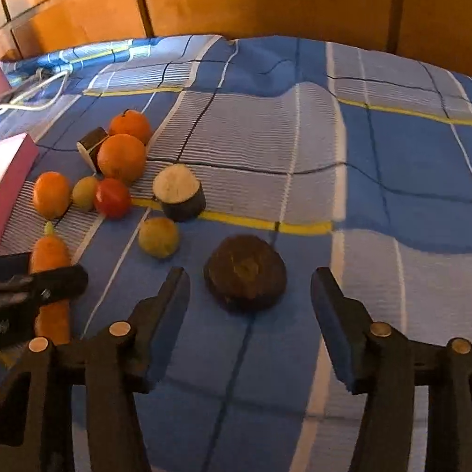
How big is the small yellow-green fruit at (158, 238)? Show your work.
Actual size ≈ 2.5 cm
Edge pixels: (158, 217), (158, 258)
Size in pixels = 258 − 217 = 41 px
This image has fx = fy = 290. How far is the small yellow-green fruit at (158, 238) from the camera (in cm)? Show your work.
Distance = focal length × actual size / size in pixels = 290 × 2.5 / 41 = 17.7 cm
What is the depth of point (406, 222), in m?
0.175
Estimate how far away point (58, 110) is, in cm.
32.4
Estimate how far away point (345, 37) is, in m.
0.362
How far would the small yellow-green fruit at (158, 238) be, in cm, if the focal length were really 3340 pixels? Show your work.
Distance = focal length × actual size / size in pixels = 3340 × 2.5 / 41 = 203.7 cm
